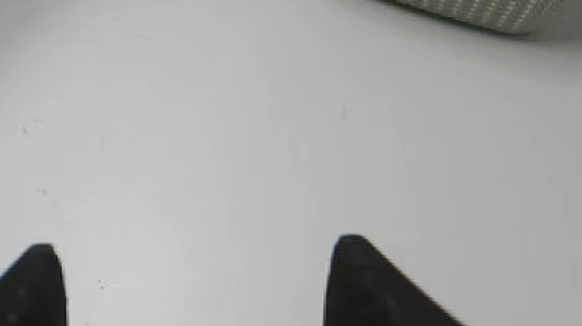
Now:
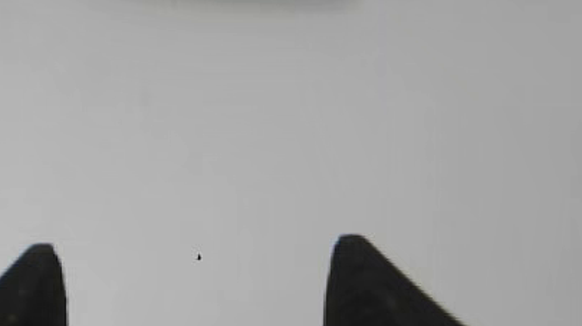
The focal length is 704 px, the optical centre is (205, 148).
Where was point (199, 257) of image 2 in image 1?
hidden
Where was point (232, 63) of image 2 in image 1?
[442, 107]
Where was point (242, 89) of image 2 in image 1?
[446, 135]
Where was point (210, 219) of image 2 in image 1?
hidden
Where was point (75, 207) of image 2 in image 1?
[250, 203]
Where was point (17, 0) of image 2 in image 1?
out of view
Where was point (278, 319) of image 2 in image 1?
out of view
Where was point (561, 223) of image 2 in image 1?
out of view
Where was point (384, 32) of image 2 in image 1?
out of view
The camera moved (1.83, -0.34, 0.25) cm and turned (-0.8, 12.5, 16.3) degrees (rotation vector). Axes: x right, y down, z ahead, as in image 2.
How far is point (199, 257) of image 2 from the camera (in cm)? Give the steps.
Match in image 1: hidden, so can't triangulate
Depth ≈ 37.4 cm
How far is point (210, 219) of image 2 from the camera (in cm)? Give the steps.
Match in image 1: hidden, so can't triangulate
Depth ≈ 38.6 cm
